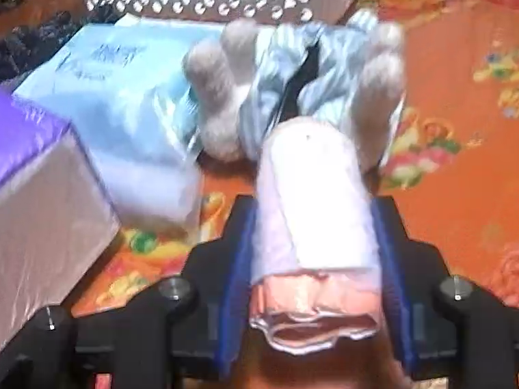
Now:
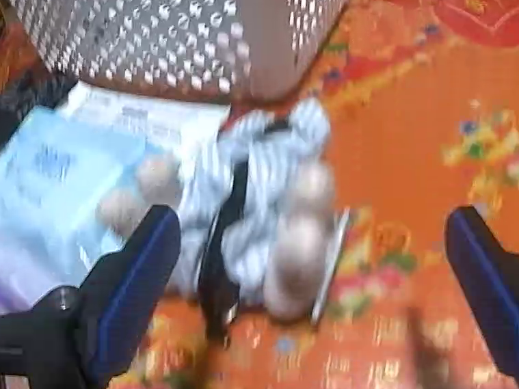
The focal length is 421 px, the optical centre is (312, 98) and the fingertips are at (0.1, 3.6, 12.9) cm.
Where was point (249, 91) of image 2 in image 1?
[300, 17]
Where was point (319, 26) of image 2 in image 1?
out of view
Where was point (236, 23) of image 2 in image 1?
out of view
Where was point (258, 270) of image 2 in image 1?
[333, 120]
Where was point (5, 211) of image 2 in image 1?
[59, 93]
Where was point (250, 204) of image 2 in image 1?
[324, 71]
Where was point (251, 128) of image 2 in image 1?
[314, 28]
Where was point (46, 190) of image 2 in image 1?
[110, 71]
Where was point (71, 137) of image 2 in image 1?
[135, 35]
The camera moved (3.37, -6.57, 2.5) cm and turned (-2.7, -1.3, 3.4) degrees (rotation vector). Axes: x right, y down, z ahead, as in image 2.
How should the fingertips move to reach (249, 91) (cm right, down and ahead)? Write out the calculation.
Same point in image 1: (300, 17)
Lens distortion: small
Without the rotation = (300, 17) rotated by (2.7, 1.3, -3.4) degrees = (304, -3)
Shift in y = -3 - 91 = -94 px
Pixels from centre = -3 - 98 = -101 px
Depth = (focal length * move down - pixels from centre * move ahead) / shift = (421 * (-6.57) - (-101) * 2.5) / (-94) = (-2765.97 - (-252.5)) / (-94) = -2513.47 / (-94) = 26.7 cm
Right of the camera = (x - centre x) * depth / focal length = (249 - 312) * 26.7 / 421 = -4.0 cm
Down from the camera = (y - centre y) * depth / focal length = (91 - 98) * 26.7 / 421 = -0.4 cm
Offset = (right, down, depth) - fingertips = (-4.0, -0.4, 26.7) - (0.1, 3.6, 12.9) = (-4.1, -4.0, 13.8) cm
Between the fingers? no
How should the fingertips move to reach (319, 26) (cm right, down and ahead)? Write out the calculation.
Same point in image 1: out of view, so can't triangulate
Depth: about 30.1 cm
Right of the camera = (x - centre x) * depth / focal length = (319 - 312) * 30.1 / 421 = 0.5 cm
Down from the camera = (y - centre y) * depth / focal length = (26 - 98) * 30.1 / 421 = -5.1 cm
Offset = (right, down, depth) - fingertips = (0.5, -5.1, 30.1) - (0.1, 3.6, 12.9) = (0.4, -8.7, 17.2) cm
Between the fingers? no
